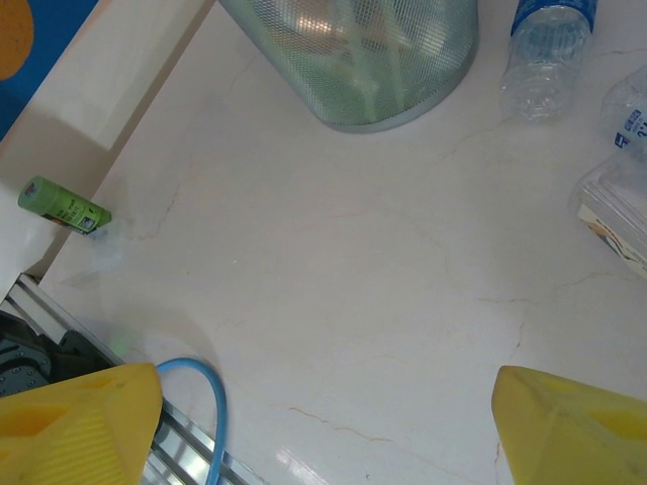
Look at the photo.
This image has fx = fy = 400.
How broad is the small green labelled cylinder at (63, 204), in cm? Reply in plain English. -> The width across the small green labelled cylinder at (63, 204) works out to 4.8 centimetres.
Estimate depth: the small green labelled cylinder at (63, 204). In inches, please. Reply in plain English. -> The range from the camera to the small green labelled cylinder at (63, 204) is 21.4 inches.
